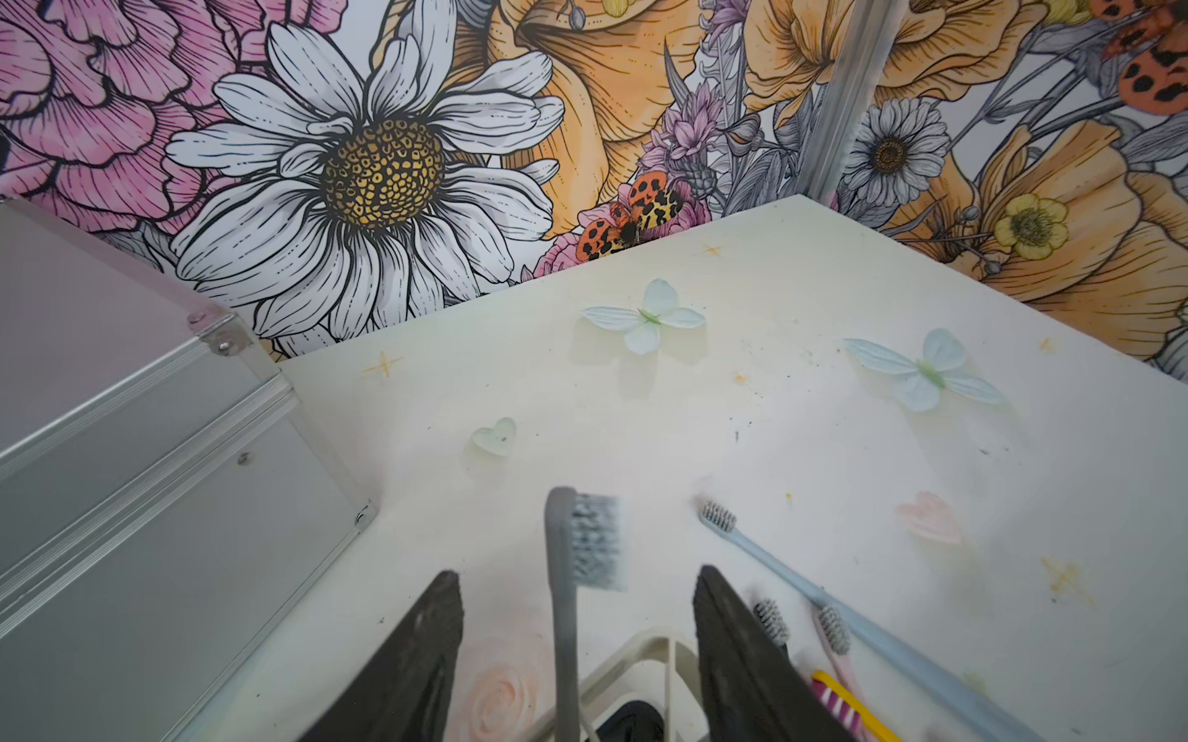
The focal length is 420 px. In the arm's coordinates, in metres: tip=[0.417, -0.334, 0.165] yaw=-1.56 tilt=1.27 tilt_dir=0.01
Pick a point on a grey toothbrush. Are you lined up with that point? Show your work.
Grey toothbrush: at (559, 637)
Spot straight below the gripper: (582, 594)
Gap right in the picture ≈ -0.005 m
Gap up in the picture ≈ -0.008 m
Picture right, in the arm's axes = (cos(yaw), sin(yaw)) = (cos(-1.56), sin(-1.56)) = (0.011, -1.000)
Picture up, in the arm's axes = (-sin(yaw), cos(yaw)) = (1.000, 0.011)
Move = gap right × picture right + gap up × picture up = -0.005 × (0.011, -1.000) + (-0.008) × (1.000, 0.011) = (-0.008, 0.005) m
New position = tip + move = (0.417, -0.334) + (-0.008, 0.005) = (0.409, -0.329) m
Length of the move = √((-0.008)² + 0.005²) = 0.009 m
Lined up (within 0.02 m)? 0.009 < 0.02, so yes
